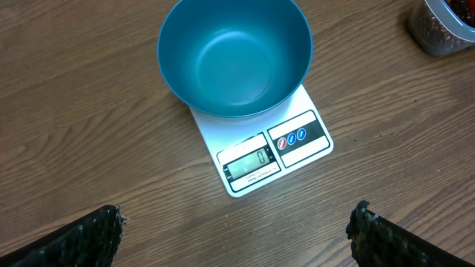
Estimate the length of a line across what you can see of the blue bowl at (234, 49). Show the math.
True size ≈ 16.2 cm
Edges: (158, 58), (311, 58)
Size in the image = 311 - 158 = 153 px
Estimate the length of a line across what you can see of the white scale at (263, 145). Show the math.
True size ≈ 15.2 cm
Edges: (211, 155), (315, 106)
Size in the image = √((315 - 211)² + (155 - 106)²) = 115 px
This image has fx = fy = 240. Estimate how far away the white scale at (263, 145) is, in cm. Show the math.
Distance from the camera = focal length × true size / size in the image = 240 × 15.2 / 115 = 31.7 cm
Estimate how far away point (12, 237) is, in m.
0.31
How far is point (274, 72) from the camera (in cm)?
31.9
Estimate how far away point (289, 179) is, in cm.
32.1
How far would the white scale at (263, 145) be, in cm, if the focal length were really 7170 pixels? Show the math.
Distance from the camera = focal length × true size / size in the image = 7170 × 15.2 / 115 = 947.7 cm
